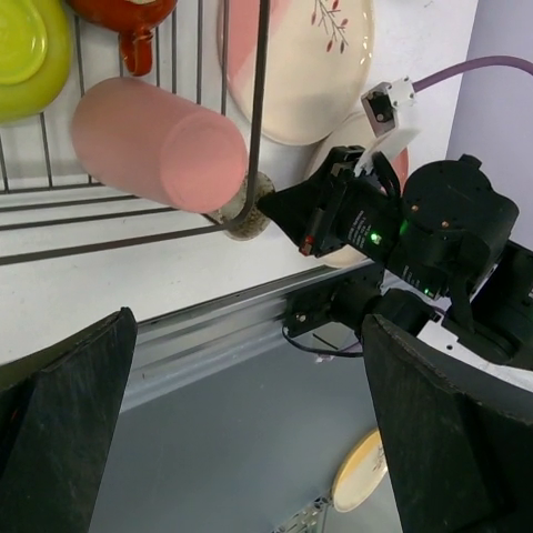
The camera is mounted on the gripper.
> If the red-brown mug at 134,19 were moved to the opposite side of the gripper, would it then be to the left of the gripper from the camera's view?
no
> If a tool sits on the right side of the red-brown mug at 134,19 in the camera's view and pushes it sideways, will the red-brown mug at 134,19 move away from the gripper?
yes
